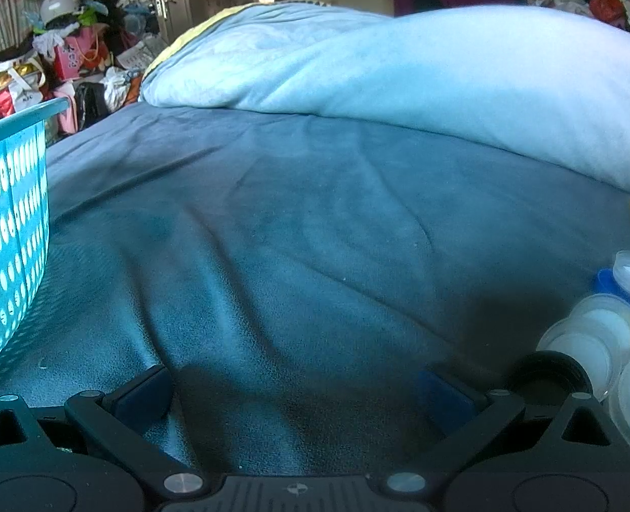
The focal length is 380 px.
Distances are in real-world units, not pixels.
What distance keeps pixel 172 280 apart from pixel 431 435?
15.4 cm

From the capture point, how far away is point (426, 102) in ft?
1.354

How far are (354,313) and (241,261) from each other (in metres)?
0.076

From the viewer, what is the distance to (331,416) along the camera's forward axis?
129 mm

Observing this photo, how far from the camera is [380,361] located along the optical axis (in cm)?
15.0

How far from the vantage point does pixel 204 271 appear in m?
0.204

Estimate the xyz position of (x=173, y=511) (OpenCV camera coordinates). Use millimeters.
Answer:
(-22, 39, 46)

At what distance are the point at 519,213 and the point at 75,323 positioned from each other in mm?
306

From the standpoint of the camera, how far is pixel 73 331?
0.545 ft

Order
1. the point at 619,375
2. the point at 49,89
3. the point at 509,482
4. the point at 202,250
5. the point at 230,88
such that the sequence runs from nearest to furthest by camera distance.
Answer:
the point at 509,482, the point at 619,375, the point at 202,250, the point at 230,88, the point at 49,89

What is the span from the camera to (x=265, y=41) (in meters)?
0.665

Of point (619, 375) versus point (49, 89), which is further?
point (49, 89)

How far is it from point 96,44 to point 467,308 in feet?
6.520

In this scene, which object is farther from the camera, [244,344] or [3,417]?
[244,344]

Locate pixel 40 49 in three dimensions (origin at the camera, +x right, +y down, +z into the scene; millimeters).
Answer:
(-1204, -961, 1173)

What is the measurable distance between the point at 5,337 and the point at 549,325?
283 mm

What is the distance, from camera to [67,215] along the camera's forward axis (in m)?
0.297

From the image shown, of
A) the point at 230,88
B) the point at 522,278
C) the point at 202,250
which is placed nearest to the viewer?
the point at 522,278

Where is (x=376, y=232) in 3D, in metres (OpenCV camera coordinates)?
(0.039, -0.015, 0.239)

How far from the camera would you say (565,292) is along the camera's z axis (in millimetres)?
182

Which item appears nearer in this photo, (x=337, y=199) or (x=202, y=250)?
(x=202, y=250)

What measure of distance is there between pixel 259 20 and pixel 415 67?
529mm

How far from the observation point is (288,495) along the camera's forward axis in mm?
52
